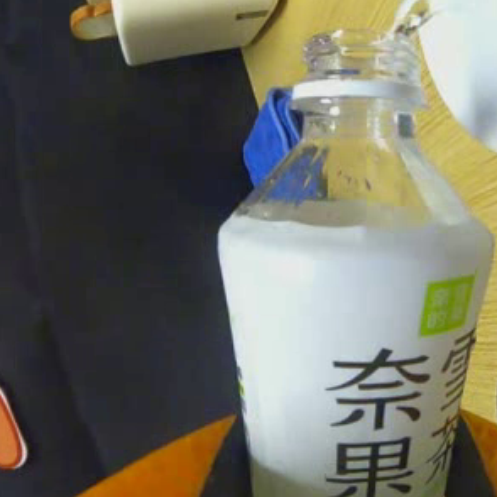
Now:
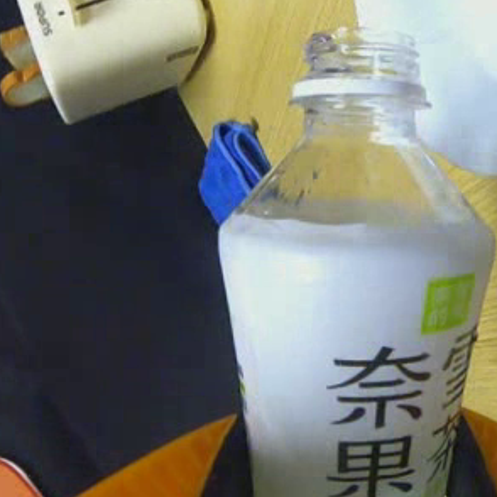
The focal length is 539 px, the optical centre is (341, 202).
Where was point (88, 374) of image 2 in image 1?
[93, 308]
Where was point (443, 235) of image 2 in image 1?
moved
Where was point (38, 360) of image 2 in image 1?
[47, 287]
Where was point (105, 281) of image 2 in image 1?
[132, 222]
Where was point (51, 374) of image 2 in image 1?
[57, 302]
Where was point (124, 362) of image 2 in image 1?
[130, 303]
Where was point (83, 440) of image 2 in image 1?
[72, 376]
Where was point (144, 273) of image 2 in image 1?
[171, 221]
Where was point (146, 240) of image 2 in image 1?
[181, 190]
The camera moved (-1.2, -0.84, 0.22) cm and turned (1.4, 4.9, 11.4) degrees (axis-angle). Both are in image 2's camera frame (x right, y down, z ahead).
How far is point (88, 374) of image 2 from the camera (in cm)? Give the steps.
Same point in image 1: (93, 308)
Lens distortion: too large to triangulate
Estimated depth: about 49.6 cm
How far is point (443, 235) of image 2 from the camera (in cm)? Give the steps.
Same point in image 1: it moved, so can't triangulate
Estimated depth: about 10.2 cm
